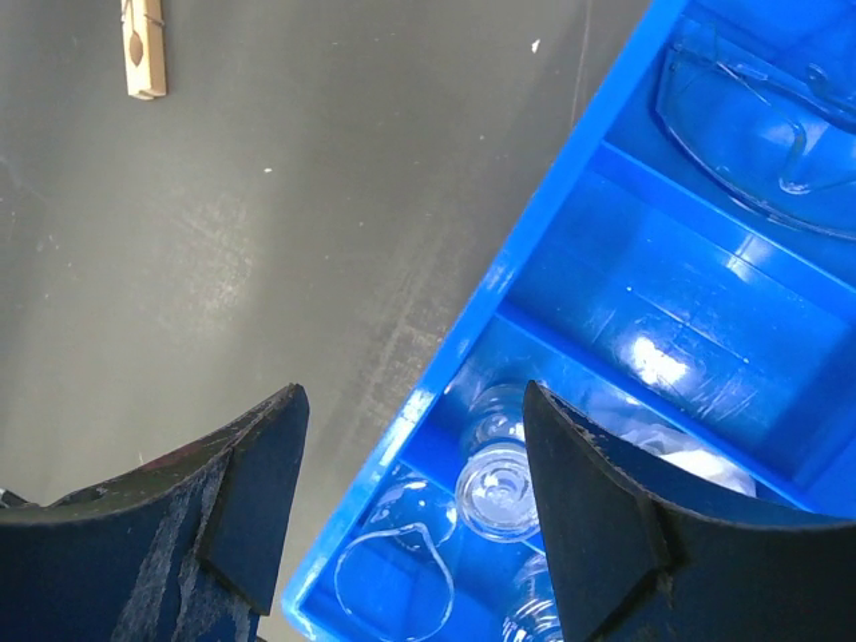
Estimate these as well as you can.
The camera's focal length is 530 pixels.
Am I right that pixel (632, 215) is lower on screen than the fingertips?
no
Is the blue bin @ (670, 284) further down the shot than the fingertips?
no
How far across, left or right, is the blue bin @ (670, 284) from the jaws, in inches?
5.1 right
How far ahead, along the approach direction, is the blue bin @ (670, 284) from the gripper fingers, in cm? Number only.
10.8
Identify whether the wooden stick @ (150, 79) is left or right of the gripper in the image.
left
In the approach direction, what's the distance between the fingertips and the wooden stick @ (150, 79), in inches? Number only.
8.4
